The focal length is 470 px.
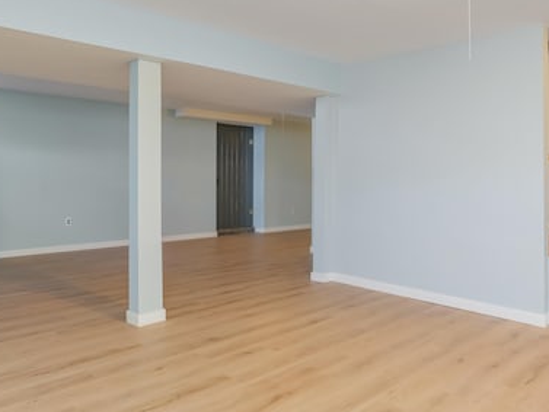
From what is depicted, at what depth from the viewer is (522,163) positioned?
3.95m

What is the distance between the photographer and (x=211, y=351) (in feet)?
10.7

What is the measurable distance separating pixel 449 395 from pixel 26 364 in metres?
2.54

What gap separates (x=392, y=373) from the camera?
9.63 feet

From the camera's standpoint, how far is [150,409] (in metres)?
2.43

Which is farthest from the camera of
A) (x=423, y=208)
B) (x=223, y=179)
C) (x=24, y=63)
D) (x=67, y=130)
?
(x=223, y=179)

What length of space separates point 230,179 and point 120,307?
19.1ft

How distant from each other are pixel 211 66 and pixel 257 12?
63cm

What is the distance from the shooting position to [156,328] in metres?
3.71

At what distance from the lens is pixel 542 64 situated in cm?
380

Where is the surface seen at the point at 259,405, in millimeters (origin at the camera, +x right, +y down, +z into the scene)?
(-81, 1038, 2504)

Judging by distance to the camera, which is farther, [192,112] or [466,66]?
[192,112]

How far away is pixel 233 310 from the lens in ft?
13.9

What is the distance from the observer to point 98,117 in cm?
766

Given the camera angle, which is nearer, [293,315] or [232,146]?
[293,315]

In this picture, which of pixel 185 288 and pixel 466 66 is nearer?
pixel 466 66

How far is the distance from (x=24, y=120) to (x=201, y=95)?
3.24m

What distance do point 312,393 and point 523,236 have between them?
7.89 ft

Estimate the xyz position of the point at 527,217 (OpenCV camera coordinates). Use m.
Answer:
(2.06, 0.09, 3.94)

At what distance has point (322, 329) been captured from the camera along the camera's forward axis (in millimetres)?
3733

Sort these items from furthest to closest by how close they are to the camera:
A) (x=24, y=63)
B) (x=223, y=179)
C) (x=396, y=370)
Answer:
(x=223, y=179), (x=24, y=63), (x=396, y=370)

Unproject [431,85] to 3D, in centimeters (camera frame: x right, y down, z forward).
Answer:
(149, -116, 451)

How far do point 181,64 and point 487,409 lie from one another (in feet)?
10.4
